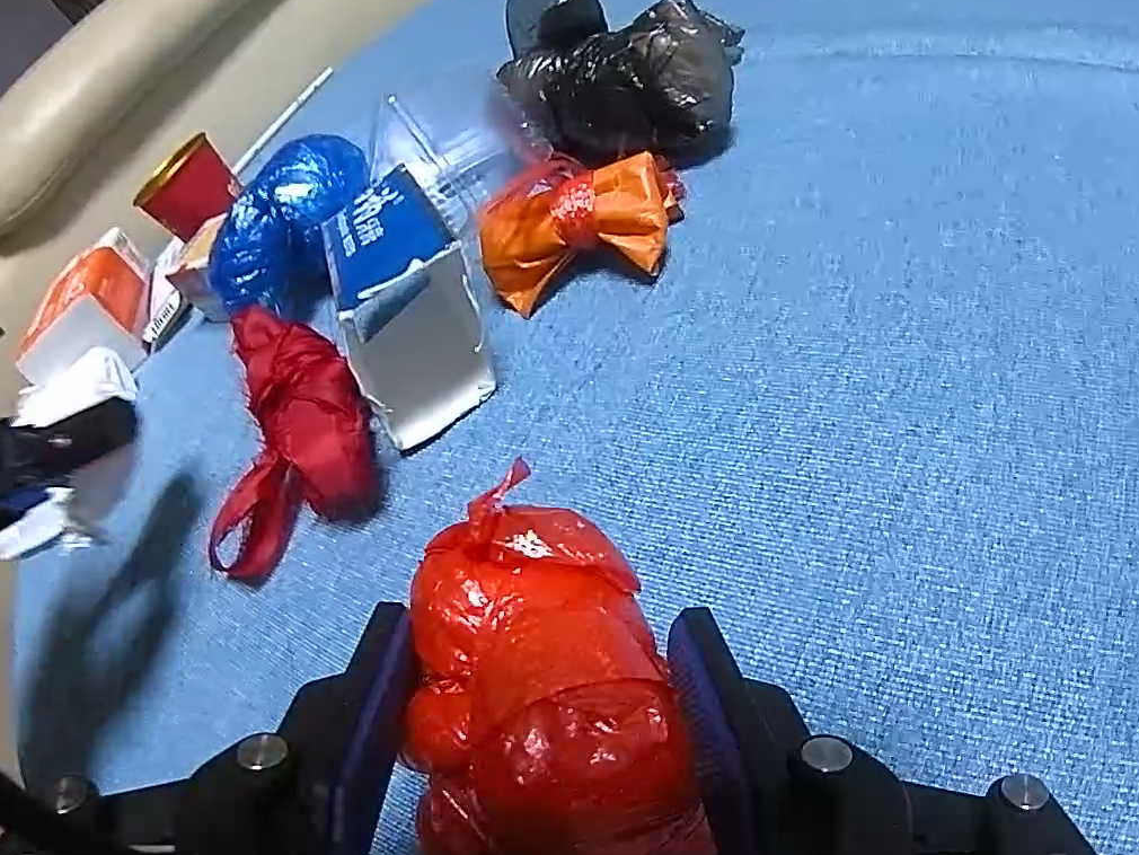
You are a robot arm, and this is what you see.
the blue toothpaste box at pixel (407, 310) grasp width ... 3.8 cm
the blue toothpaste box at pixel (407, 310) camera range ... 18.9 cm
